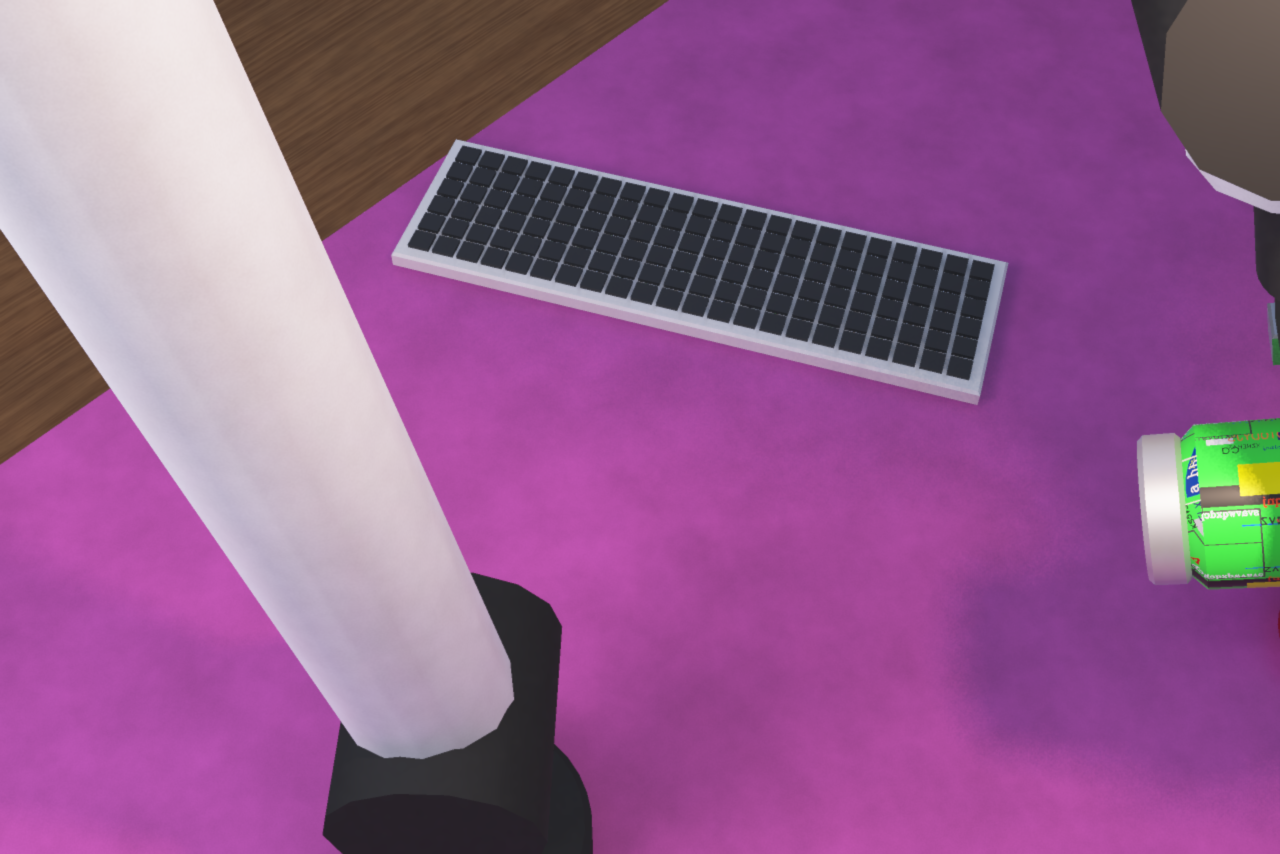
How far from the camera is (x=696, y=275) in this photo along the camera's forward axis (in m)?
1.062

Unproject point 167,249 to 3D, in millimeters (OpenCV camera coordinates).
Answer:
(-125, -47, 388)

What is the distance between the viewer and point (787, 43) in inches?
49.01

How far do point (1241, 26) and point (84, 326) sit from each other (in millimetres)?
308

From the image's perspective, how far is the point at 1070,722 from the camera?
874 millimetres

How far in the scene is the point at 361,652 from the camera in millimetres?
557

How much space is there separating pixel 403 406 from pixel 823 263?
1.053 ft

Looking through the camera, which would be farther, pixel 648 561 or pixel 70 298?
pixel 648 561

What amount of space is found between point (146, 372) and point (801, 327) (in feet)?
2.178

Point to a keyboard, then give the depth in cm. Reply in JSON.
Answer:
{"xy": [710, 269], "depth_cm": 106.6}

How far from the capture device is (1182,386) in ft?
3.372

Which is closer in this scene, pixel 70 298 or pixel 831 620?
pixel 70 298

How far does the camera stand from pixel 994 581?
3.057 feet

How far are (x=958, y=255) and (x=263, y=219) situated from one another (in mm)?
756

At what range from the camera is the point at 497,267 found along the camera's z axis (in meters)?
1.067

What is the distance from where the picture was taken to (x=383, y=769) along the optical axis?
2.079 feet

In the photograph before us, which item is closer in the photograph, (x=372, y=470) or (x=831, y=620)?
(x=372, y=470)

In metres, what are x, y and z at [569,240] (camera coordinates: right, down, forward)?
(-0.052, -0.138, 1.085)
